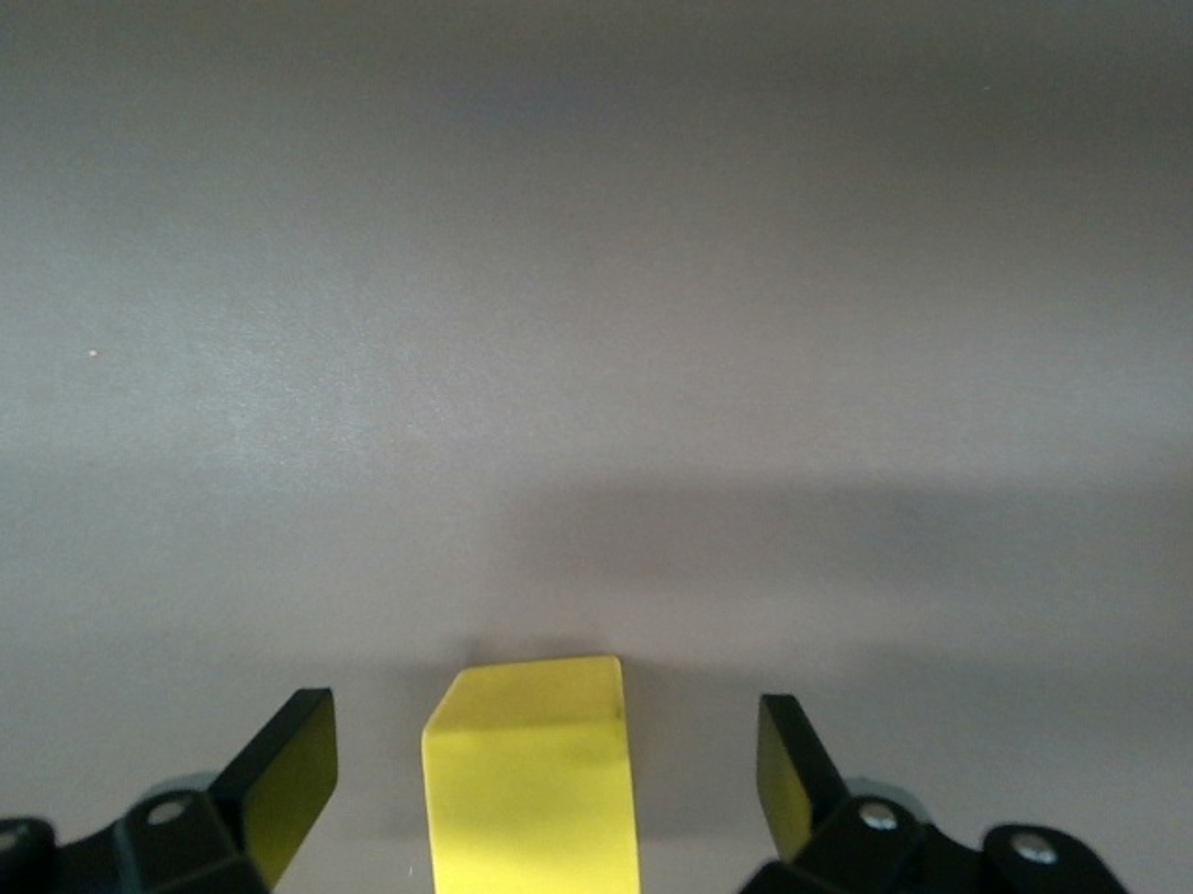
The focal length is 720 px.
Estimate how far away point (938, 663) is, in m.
0.216
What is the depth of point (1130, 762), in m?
0.216
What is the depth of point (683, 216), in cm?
21.4
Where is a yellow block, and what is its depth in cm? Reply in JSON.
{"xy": [532, 773], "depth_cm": 16.8}
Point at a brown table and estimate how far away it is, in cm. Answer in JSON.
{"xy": [599, 336], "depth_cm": 21.5}
